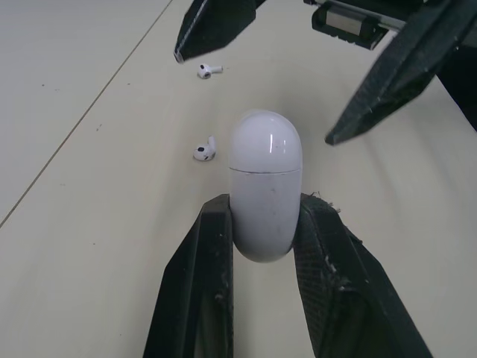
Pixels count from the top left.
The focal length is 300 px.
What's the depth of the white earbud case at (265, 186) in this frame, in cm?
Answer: 7.4 cm.
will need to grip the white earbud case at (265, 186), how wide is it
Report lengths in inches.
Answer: 0.7 in.
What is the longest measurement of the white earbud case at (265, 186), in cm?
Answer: 4.2 cm.
